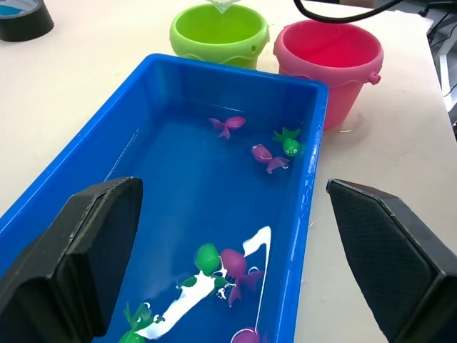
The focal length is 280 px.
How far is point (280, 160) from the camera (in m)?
0.286
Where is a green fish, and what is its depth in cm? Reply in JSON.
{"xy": [290, 146], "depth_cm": 27.5}
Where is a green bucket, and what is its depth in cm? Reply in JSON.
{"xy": [233, 25], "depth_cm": 35.4}
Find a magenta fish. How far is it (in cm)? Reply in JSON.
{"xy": [233, 123], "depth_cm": 31.1}
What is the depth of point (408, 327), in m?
0.063
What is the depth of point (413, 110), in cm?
36.1
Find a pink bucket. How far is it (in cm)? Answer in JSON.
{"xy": [338, 55], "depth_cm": 33.3}
